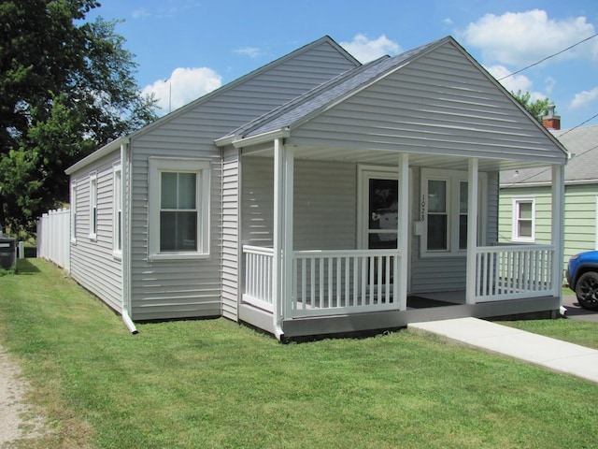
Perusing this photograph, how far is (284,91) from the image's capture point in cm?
1053

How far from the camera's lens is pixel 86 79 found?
31188 millimetres

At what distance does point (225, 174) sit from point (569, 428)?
6472 mm

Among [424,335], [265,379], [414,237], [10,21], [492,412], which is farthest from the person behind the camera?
[10,21]

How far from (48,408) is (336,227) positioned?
6.03m

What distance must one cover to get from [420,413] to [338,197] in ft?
18.0

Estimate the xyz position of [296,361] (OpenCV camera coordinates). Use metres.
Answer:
(-0.03, 1.64, 6.93)

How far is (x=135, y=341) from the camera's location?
315 inches

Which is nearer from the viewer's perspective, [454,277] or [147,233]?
[147,233]

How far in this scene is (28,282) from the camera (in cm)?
1384

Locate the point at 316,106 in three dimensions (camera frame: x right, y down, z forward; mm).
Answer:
(247, -1692, 8273)

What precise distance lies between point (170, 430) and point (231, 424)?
0.50m

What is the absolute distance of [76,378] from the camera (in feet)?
19.7

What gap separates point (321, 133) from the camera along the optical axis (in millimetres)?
7863

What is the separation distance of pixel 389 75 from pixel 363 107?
0.66m

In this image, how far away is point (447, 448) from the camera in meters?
4.43

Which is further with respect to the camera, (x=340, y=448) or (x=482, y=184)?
(x=482, y=184)

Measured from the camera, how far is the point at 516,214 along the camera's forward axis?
57.3 feet

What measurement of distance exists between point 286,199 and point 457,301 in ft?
13.4

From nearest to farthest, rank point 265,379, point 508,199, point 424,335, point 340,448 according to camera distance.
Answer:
point 340,448 → point 265,379 → point 424,335 → point 508,199

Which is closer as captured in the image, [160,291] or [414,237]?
[160,291]

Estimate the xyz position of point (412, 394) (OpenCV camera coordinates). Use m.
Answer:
(1.12, 1.67, 5.70)

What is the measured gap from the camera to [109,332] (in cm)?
859
